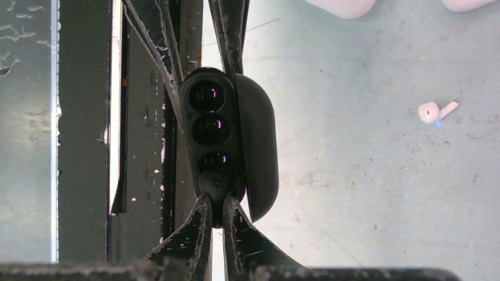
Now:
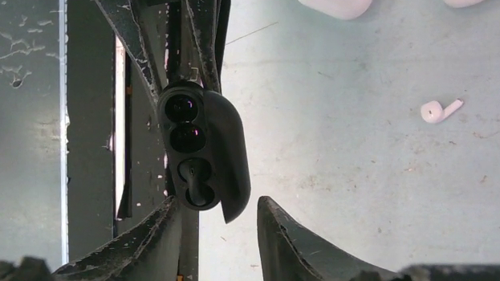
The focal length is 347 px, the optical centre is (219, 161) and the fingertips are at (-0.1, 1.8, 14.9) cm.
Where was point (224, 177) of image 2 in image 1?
[253, 170]
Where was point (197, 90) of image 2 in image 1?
[224, 77]
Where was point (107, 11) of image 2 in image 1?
out of view
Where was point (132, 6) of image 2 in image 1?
out of view
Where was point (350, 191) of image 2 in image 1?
[348, 188]
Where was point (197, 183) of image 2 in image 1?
[222, 178]
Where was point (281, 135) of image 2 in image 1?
[281, 131]
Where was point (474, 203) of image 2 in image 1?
[466, 201]
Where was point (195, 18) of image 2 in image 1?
[223, 2]
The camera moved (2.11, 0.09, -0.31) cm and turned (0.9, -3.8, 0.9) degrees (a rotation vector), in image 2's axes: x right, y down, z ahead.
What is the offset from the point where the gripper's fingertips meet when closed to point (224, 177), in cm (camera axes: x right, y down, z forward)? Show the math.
In image 1: (253, 170)
Lens distortion: small
With the camera's turn undone = (253, 170) rotated by (-0.9, 3.8, -0.9) degrees = (277, 175)
Shift in x = 277 - 224 = 53 px
Pixels from centre = 277 - 219 = 58 px
Depth = (focal length * move right - pixels from centre * move ahead) / shift = (347 * 2.11 - 58 * (-0.31)) / 53 = (732.17 - (-17.98)) / 53 = 750.15 / 53 = 14.2 cm
Right of the camera = (x - centre x) * depth / focal length = (224 - 219) * 14.2 / 347 = 0.2 cm
Down from the camera = (y - centre y) * depth / focal length = (177 - 161) * 14.2 / 347 = 0.7 cm
From the fingertips = (right, down, depth) - fingertips = (0.2, 0.7, 14.2) - (-0.1, 1.8, 14.9) = (0.3, -1.1, -0.7) cm
Between the fingers? maybe
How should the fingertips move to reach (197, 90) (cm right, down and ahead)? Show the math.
In image 1: (224, 77)
Lens distortion: small
With the camera's turn undone = (224, 77) rotated by (-0.9, 3.8, -0.9) degrees = (246, 82)
Shift in x = 246 - 197 = 49 px
Pixels from centre = 246 - 219 = 27 px
Depth = (focal length * move right - pixels from centre * move ahead) / shift = (347 * 2.11 - 27 * (-0.31)) / 49 = (732.17 - (-8.37)) / 49 = 740.54 / 49 = 15.1 cm
Right of the camera = (x - centre x) * depth / focal length = (197 - 219) * 15.1 / 347 = -1.0 cm
Down from the camera = (y - centre y) * depth / focal length = (90 - 161) * 15.1 / 347 = -3.1 cm
From the fingertips = (right, down, depth) - fingertips = (-1.0, -3.1, 15.1) - (-0.1, 1.8, 14.9) = (-0.9, -4.9, 0.2) cm
Between the fingers? no
